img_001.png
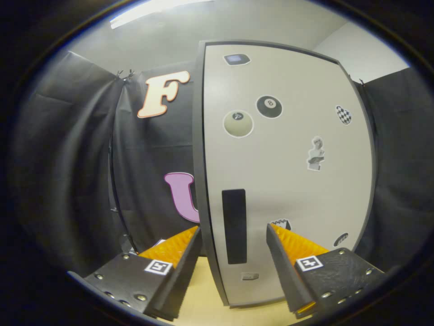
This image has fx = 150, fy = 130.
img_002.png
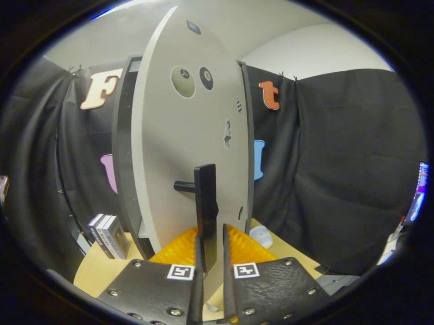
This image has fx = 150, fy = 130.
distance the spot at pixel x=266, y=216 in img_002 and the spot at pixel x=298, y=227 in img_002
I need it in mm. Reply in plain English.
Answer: Straight line: 371 mm.
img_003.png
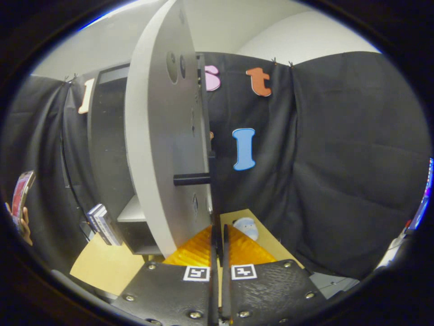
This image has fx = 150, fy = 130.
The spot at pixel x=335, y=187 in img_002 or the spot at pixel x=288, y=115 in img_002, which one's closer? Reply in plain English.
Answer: The spot at pixel x=335, y=187 in img_002, I think.
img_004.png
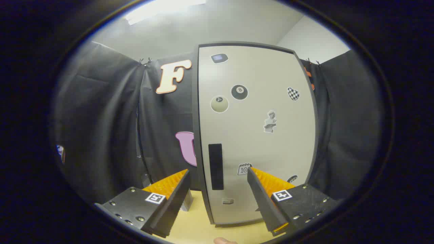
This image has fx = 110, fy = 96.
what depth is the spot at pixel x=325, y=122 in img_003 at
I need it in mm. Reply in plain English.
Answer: It's about 768 mm away.
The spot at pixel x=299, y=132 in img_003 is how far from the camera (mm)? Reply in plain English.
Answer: 1009 mm, roughly.
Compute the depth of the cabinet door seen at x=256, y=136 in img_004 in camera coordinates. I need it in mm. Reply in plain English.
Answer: The camera is 262 mm from the cabinet door seen at x=256, y=136 in img_004.
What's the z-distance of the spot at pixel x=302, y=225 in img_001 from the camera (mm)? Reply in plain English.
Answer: 170 mm.
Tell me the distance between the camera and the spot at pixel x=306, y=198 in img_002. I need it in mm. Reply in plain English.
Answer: The spot at pixel x=306, y=198 in img_002 sits about 1045 mm away.
